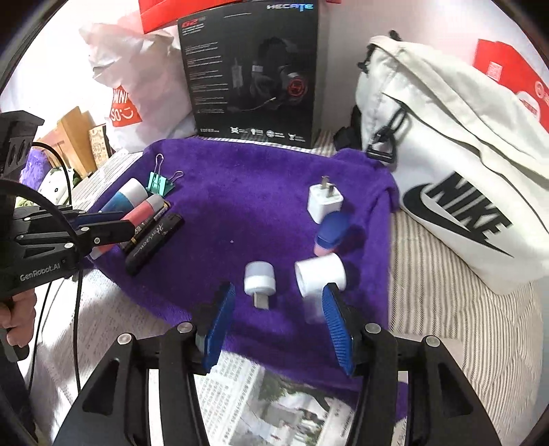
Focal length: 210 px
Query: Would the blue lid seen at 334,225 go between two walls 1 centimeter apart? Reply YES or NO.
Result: NO
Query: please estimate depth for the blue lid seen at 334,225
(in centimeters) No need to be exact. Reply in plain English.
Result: From the lens, the blue lid seen at 334,225 is about 16 centimeters away.
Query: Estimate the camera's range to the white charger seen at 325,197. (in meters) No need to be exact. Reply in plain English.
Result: The distance between the lens and the white charger seen at 325,197 is 0.19 meters.
